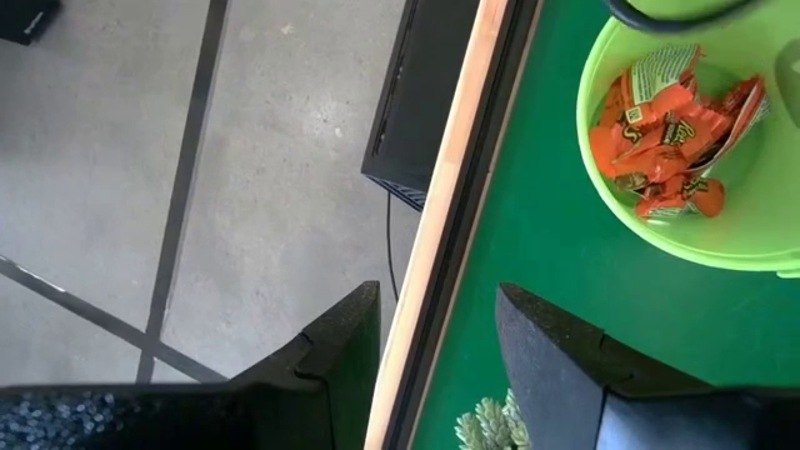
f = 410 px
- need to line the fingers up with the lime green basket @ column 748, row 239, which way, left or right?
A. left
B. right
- B. right
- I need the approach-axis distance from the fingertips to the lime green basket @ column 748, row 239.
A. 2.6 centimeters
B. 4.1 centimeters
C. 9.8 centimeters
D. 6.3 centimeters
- C. 9.8 centimeters
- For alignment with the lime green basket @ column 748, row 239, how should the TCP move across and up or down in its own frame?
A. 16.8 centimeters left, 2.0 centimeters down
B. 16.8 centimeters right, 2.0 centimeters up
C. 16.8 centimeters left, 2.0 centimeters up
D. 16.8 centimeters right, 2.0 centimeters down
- D. 16.8 centimeters right, 2.0 centimeters down
